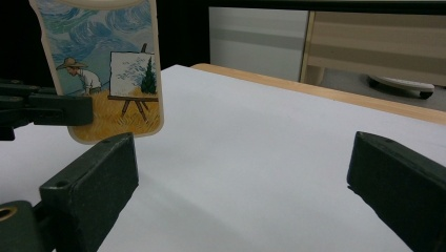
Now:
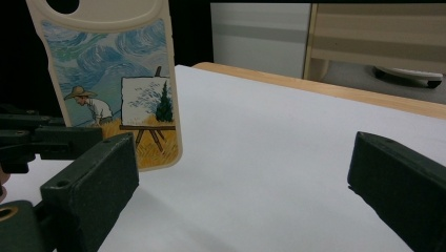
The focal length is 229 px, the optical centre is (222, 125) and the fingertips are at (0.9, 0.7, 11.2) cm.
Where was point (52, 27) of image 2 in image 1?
[45, 1]
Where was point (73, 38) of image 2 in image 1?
[65, 12]
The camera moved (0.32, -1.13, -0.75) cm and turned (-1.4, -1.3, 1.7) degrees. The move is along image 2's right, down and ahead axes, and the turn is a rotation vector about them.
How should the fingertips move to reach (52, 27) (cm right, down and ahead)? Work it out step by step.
In image 1: (45, 1)
Lens distortion: small
Corrected for the turn = (45, 1) rotated by (1.4, 1.3, -1.7) degrees = (47, 1)
Disparity in y = 1 - 27 = -26 px
Pixels from centre = 1 - 125 = -124 px
Depth = (focal length * move down - pixels from centre * move ahead) / disparity = (229 * (-1.13) - (-124) * (-0.75)) / (-26) = (-258.77 - 93) / (-26) = -351.77 / (-26) = 13.5 cm
Right of the camera = (x - centre x) * depth / focal length = (52 - 222) * 13.5 / 229 = -10.0 cm
Down from the camera = (y - centre y) * depth / focal length = (27 - 125) * 13.5 / 229 = -5.8 cm
From the fingertips = (right, down, depth) - fingertips = (-10.0, -5.8, 13.5) - (0.9, 0.7, 11.2) = (-10.9, -6.5, 2.3) cm
Would closing now pinch that exact spot? no
